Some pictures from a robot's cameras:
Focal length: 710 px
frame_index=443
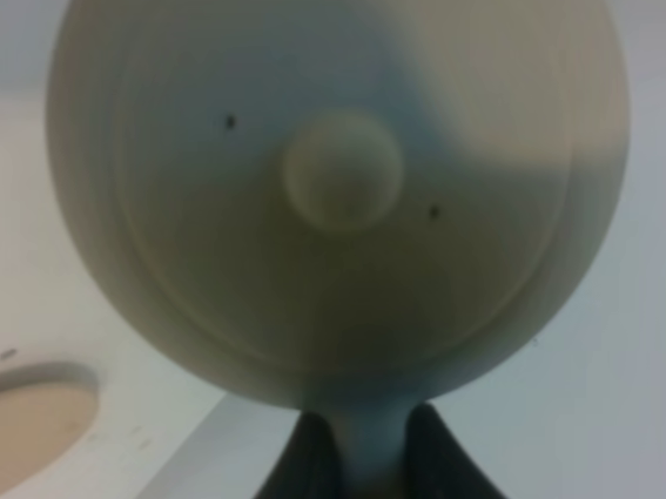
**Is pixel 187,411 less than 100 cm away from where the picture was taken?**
yes

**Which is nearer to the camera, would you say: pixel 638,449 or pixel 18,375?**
pixel 18,375

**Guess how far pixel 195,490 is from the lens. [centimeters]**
60.2 cm

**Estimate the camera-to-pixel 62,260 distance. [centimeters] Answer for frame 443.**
26.1 cm

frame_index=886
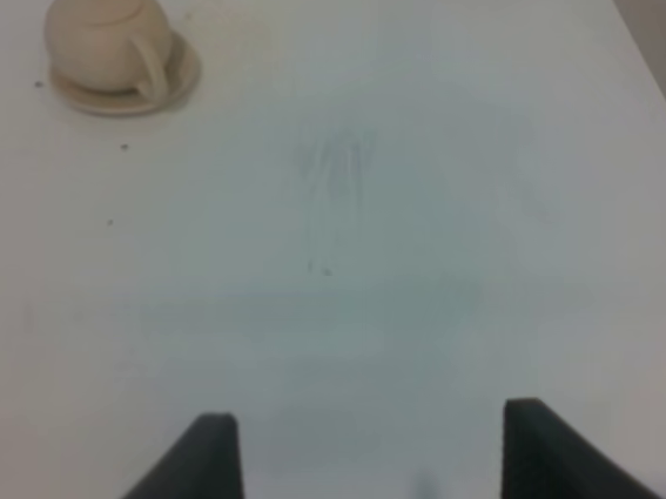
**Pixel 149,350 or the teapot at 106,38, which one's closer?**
pixel 149,350

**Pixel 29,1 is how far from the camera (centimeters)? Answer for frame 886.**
61.2 cm

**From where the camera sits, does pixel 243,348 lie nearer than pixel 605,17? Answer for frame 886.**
yes

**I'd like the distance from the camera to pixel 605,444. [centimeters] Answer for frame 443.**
39.1 cm

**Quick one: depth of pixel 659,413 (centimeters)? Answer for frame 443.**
37.7 cm

